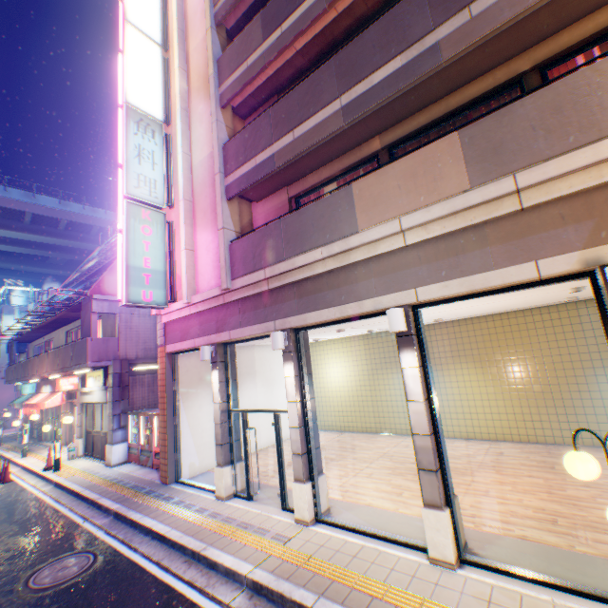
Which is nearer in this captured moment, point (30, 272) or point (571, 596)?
point (571, 596)

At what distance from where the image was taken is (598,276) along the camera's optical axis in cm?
416

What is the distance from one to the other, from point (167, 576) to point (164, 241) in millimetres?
8898

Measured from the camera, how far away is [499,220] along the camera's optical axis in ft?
15.6

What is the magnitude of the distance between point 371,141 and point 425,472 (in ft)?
24.1

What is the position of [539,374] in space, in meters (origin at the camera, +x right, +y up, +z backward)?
(7.84, -2.36, -10.13)

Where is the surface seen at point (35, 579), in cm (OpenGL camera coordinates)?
(-528, -543, -598)

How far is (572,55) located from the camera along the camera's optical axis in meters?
5.39

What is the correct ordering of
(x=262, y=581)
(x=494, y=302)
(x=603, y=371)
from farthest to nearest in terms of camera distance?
(x=603, y=371)
(x=494, y=302)
(x=262, y=581)

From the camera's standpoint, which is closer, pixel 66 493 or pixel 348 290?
pixel 348 290

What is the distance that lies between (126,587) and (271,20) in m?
13.3

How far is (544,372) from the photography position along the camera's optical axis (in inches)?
395

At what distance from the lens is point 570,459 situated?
10.7ft

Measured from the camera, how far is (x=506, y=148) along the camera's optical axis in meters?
4.58

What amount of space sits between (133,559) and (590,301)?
550 inches

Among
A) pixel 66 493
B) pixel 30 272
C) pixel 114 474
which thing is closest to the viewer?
pixel 66 493

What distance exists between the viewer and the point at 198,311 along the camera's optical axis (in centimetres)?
944

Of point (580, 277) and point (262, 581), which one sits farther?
point (262, 581)

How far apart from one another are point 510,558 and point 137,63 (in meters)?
16.9

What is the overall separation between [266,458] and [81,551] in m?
5.91

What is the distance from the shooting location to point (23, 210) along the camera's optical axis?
36.2m

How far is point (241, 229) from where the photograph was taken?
9.55 m

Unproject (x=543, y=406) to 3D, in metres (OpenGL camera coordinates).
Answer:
(7.88, -3.36, -9.99)
